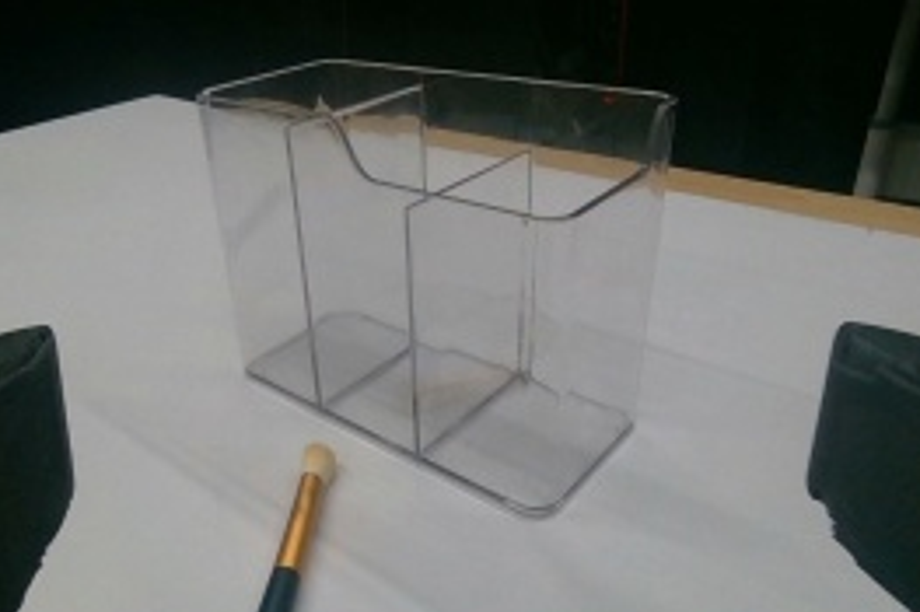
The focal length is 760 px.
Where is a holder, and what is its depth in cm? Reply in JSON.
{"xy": [439, 197], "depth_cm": 17.9}
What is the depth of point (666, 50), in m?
1.843
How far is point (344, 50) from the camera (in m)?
1.656
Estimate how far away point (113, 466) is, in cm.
23.6
